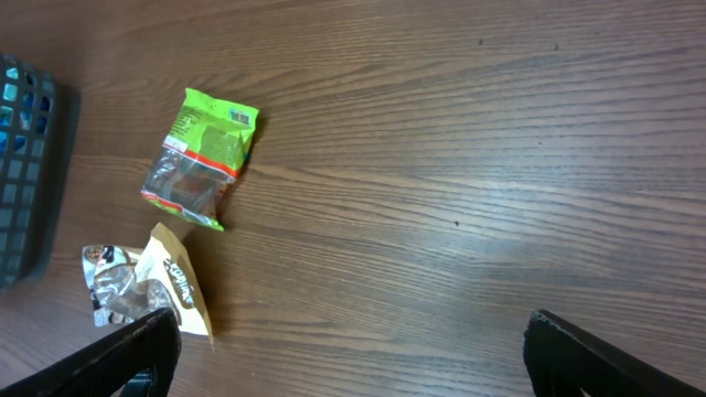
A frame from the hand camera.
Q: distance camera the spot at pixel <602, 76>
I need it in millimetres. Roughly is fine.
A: 308 mm.
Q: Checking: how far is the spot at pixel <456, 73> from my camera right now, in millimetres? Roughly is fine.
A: 359 mm.
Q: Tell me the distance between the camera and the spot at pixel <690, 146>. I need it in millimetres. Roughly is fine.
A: 281 mm.
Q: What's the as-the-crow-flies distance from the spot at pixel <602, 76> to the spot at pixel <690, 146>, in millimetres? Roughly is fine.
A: 86 mm.
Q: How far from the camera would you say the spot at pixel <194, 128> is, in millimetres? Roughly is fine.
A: 458 mm.
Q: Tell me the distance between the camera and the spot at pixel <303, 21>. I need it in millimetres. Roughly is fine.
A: 438 mm.
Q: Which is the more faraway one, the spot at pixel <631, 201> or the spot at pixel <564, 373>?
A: The spot at pixel <631, 201>.
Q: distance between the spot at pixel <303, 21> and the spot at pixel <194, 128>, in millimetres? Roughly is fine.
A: 193 mm.
